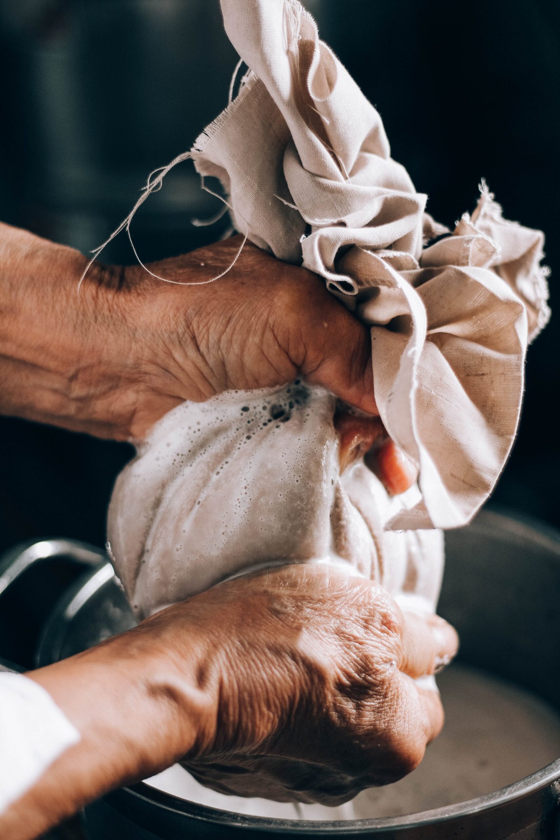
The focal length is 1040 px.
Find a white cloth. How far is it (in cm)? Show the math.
Position in the image: (257, 501)
Edge pixels: (113, 493), (438, 531)
Apparent size = √((438 − 113)² + (531 − 493)²) = 327 px
True size ≈ 13.0 cm
Distance from the camera = focal length × true size / apparent size = 1040 × 13.0 / 327 = 41.3 cm
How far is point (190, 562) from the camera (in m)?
0.404
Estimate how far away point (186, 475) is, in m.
0.418
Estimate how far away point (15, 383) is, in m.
0.446
